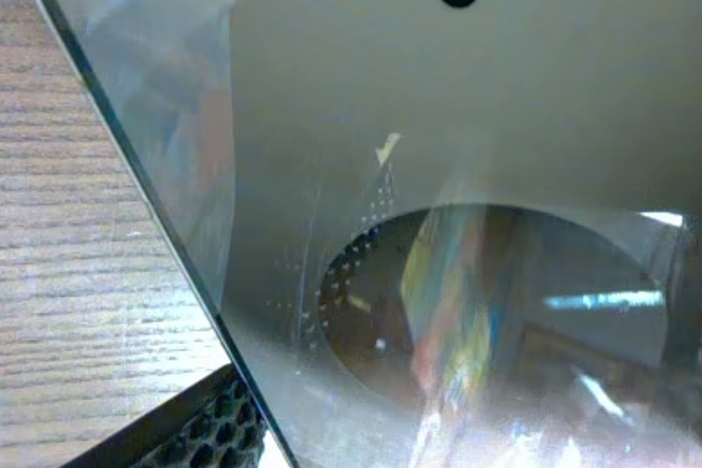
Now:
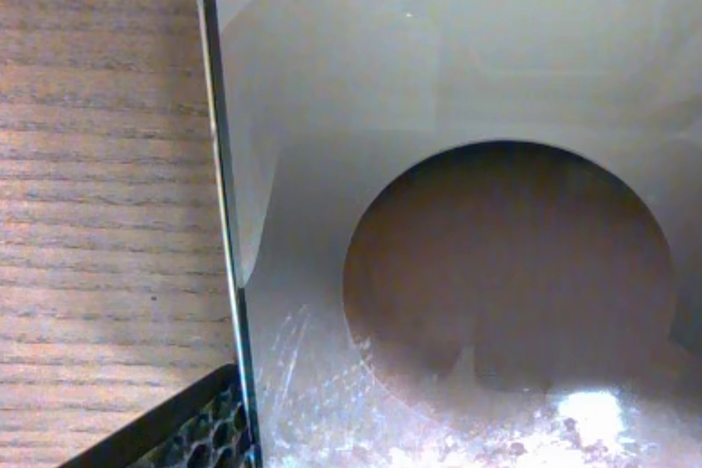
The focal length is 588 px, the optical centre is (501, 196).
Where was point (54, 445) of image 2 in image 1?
[23, 327]
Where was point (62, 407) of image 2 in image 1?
[30, 296]
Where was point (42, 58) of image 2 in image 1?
[19, 41]
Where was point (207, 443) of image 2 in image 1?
on the gripper
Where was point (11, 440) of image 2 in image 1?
out of view
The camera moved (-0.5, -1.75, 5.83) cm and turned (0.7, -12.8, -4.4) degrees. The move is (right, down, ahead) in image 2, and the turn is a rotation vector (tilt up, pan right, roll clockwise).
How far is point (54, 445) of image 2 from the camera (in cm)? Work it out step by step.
In image 1: (23, 327)
Lens distortion: too large to triangulate
Depth: about 9.9 cm
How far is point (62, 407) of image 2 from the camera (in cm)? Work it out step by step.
In image 1: (30, 296)
Lens distortion: too large to triangulate
Depth: about 9.7 cm
